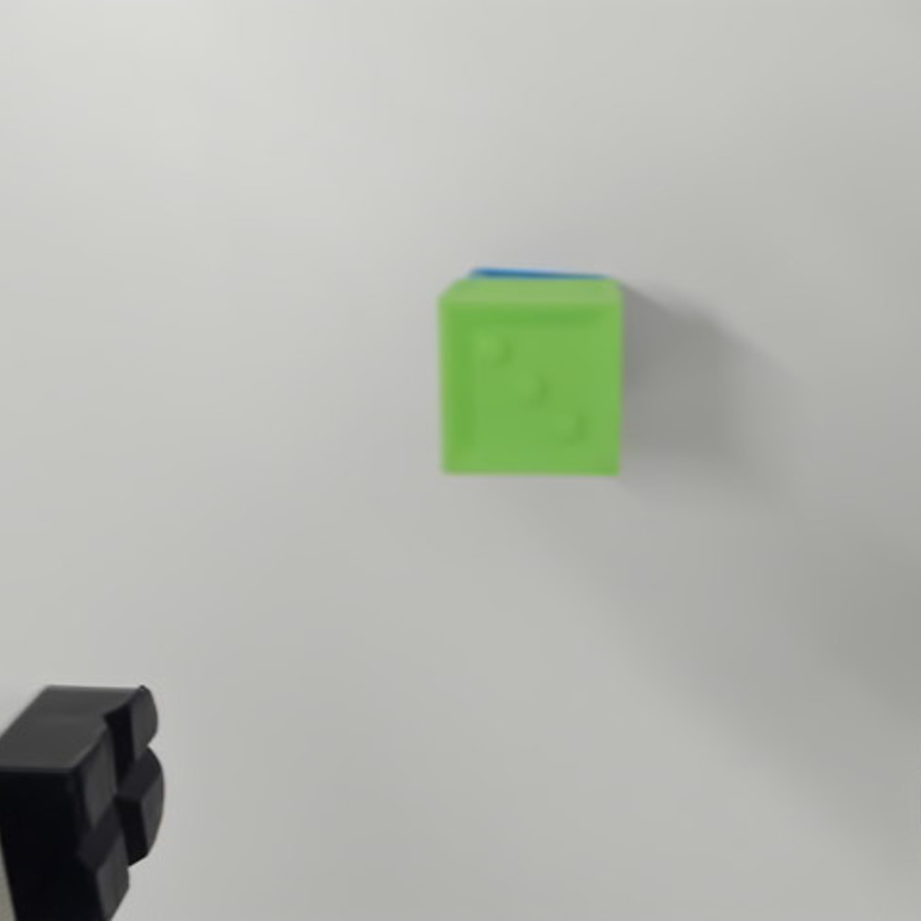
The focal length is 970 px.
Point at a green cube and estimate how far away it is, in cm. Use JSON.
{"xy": [530, 344], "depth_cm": 28.1}
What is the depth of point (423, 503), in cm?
40.3
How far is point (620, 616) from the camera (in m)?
0.417
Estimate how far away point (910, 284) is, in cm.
38.0
